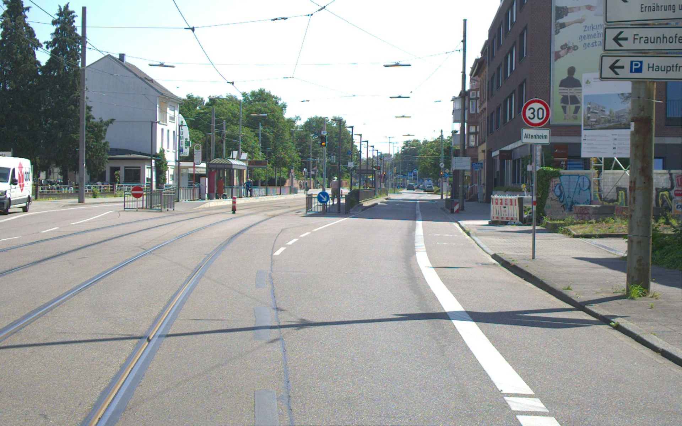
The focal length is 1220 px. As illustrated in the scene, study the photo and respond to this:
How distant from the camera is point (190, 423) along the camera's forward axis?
7596mm

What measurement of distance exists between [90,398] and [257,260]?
586 inches

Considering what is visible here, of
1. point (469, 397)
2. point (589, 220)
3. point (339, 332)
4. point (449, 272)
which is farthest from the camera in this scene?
point (589, 220)

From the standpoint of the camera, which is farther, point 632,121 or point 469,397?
point 632,121

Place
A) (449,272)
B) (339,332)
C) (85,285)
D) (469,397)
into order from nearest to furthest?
(469,397) → (339,332) → (85,285) → (449,272)

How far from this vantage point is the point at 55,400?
8369 mm

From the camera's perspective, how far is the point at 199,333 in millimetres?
12145

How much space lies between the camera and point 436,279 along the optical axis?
800 inches

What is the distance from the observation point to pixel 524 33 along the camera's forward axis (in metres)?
75.7

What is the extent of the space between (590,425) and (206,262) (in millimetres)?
15239

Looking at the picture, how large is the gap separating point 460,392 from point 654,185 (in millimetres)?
35485

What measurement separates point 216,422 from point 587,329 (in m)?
6.81

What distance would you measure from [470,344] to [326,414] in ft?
13.9

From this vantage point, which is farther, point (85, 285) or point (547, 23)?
point (547, 23)

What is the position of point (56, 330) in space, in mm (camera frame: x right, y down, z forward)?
(-2835, 1214, 12235)

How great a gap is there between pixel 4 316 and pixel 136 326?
166cm

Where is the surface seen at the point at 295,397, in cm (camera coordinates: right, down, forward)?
(-31, 134, 870)

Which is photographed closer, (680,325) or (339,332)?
(339,332)

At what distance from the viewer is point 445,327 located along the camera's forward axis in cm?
1326

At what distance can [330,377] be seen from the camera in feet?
31.6

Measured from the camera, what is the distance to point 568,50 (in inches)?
2480

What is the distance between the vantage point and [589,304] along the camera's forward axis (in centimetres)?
1592

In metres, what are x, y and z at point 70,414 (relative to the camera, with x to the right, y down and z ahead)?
(-1.74, 1.32, 7.88)
